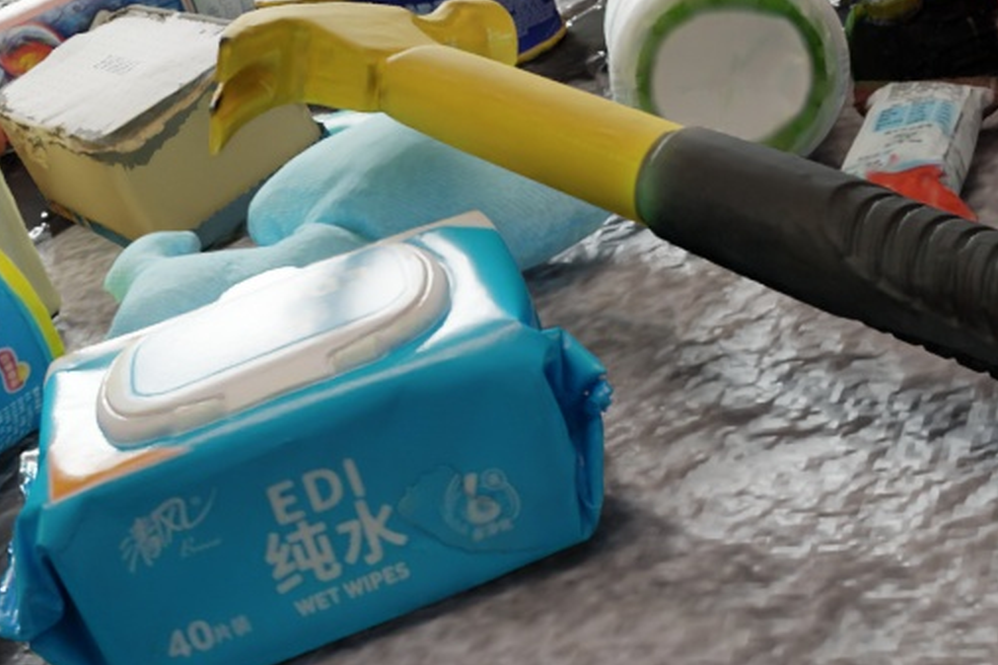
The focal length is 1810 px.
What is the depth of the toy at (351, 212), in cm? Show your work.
Edge pixels: (108, 291), (604, 211)
Actual size ≈ 15.3 cm
Apparent size = √((604 − 108)² + (291 − 211)²) = 502 px
Depth = focal length × actual size ÷ apparent size = 1810 × 15.3 ÷ 502 = 55.2 cm
